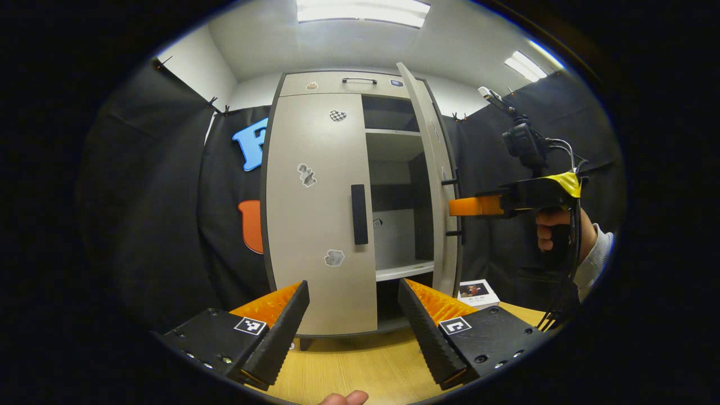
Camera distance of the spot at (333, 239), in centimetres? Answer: 38.7
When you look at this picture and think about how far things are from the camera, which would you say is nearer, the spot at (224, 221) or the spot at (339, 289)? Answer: spot at (339, 289)
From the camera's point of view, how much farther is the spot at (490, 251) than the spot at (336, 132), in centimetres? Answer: 59.4
